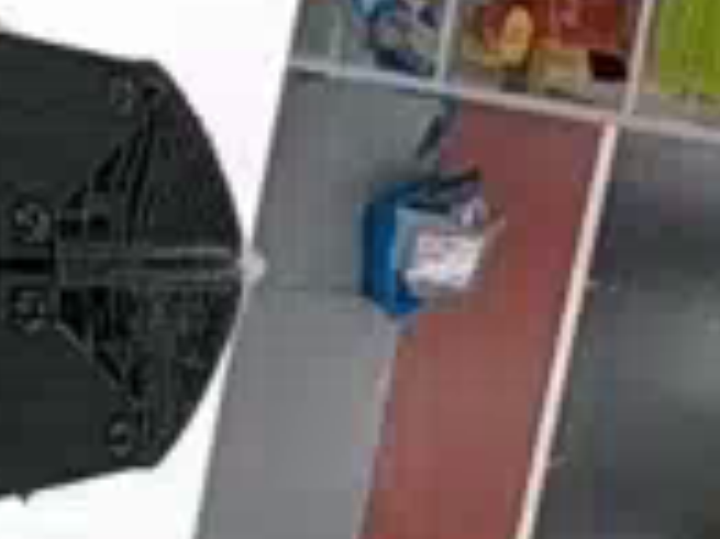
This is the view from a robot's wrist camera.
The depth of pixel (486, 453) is 10.0 ft.
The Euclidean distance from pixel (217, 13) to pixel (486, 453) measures 8.3 ft.
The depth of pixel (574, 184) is 10.1 ft.
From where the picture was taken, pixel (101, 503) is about 2.0 ft away.
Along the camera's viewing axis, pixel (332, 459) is 7.8 ft out.
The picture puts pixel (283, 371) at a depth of 7.1 ft.
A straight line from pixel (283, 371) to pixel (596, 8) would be 2.9 ft long.
